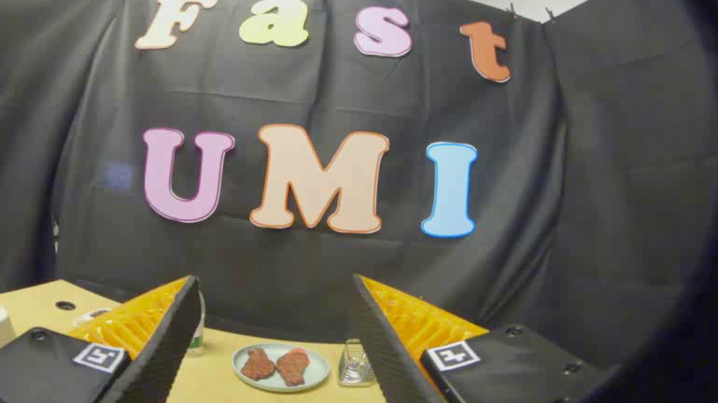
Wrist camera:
can see the light blue-grey plate = YES.
pixel (x=198, y=251) depth from viewpoint = 75.9cm.
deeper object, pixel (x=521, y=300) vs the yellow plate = Not in the image.
